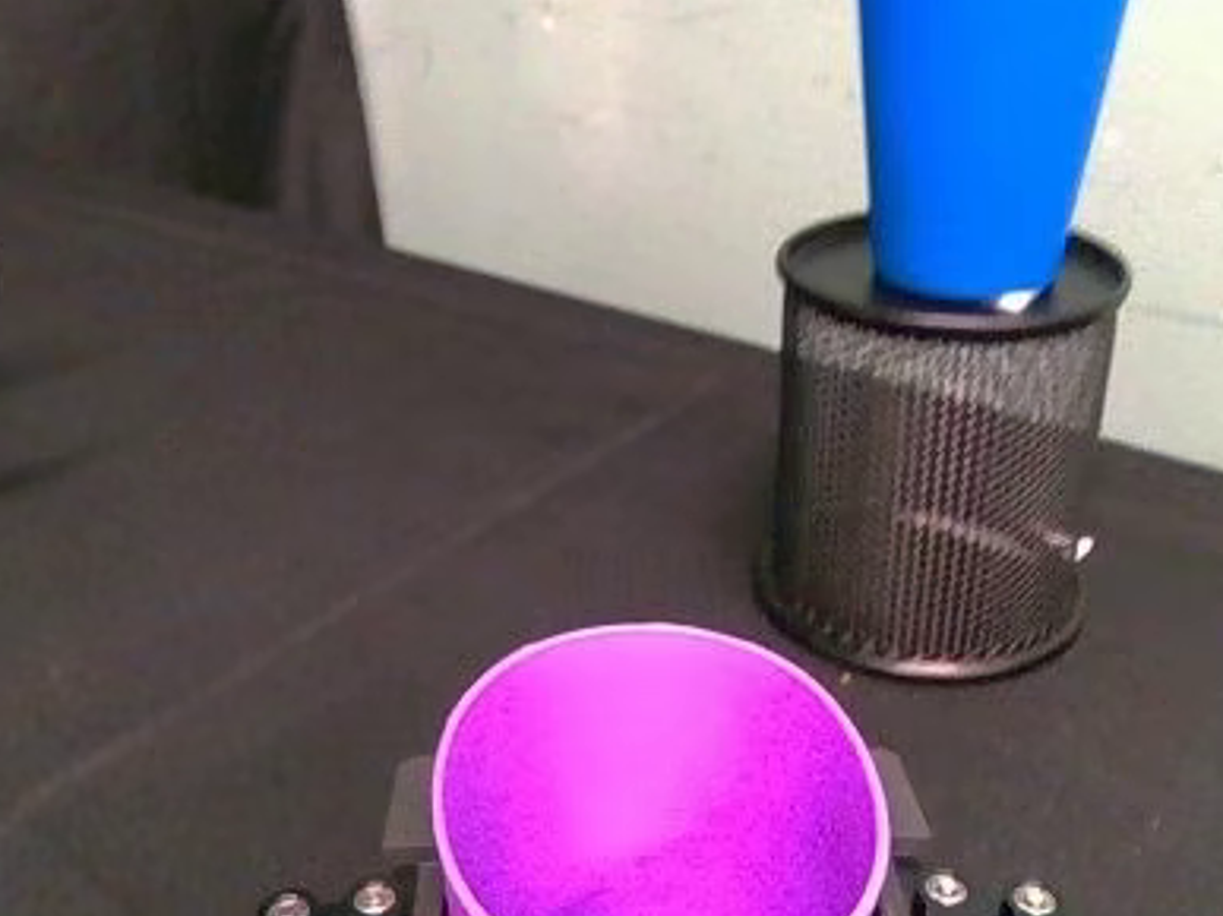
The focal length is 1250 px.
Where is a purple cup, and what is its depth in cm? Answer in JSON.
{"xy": [662, 813], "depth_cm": 17.0}
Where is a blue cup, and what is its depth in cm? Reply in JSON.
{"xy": [990, 14], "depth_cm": 25.7}
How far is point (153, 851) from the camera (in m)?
0.267
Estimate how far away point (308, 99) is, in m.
1.038
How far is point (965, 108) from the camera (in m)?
0.269
